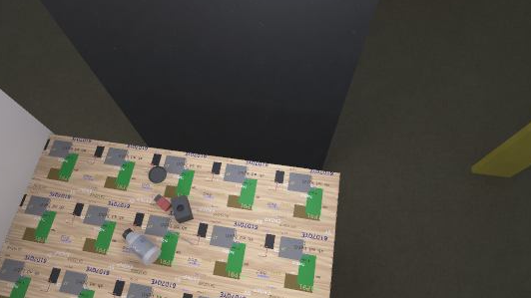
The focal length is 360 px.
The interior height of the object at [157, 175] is 0.3 inches.
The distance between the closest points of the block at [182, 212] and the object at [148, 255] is 3.4 inches.
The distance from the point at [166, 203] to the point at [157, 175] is 4.0 inches.
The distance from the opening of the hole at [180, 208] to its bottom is 0.5 inches.
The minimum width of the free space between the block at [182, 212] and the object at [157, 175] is 3.1 inches.
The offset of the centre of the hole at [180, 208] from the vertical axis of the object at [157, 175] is 5.8 inches.
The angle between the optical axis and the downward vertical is 25°.
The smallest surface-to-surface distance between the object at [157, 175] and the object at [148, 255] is 5.9 inches.
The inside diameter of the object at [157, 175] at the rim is 2.1 inches.
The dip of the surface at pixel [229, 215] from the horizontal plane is 0°.
